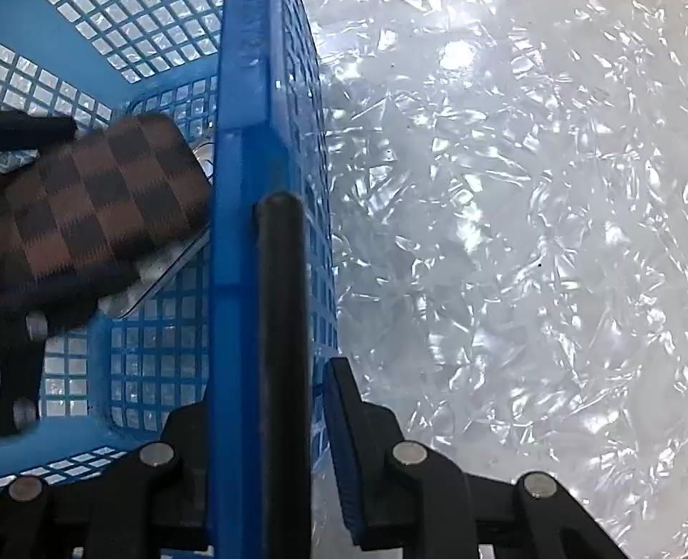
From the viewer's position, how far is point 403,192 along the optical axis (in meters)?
0.22

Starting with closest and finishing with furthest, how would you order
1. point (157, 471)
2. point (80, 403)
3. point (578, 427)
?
point (157, 471), point (578, 427), point (80, 403)

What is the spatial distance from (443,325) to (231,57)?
156 millimetres

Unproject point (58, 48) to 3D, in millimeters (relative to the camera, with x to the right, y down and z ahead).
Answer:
(-166, -139, 192)

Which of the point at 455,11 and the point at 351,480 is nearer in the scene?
the point at 351,480

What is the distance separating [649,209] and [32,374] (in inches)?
10.69

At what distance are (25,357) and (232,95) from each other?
95mm

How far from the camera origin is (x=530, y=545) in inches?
2.38

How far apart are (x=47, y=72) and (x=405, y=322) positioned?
9.72 inches

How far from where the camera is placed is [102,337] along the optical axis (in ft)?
0.73

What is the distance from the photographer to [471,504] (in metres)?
0.07

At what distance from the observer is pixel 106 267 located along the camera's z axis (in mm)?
137

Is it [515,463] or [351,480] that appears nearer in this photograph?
[351,480]

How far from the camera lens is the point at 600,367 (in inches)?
7.08

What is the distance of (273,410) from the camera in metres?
0.06

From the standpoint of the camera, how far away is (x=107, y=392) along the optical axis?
0.22 metres

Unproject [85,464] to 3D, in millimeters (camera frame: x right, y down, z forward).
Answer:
(-130, 99, 183)

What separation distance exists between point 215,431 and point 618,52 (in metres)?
0.28

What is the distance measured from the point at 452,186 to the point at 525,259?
51mm

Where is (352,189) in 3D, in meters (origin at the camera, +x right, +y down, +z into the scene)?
(0.005, -0.046, 0.222)

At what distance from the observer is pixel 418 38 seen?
0.751 ft

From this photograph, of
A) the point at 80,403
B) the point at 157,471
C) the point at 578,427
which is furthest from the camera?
the point at 80,403

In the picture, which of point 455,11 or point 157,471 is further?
point 455,11
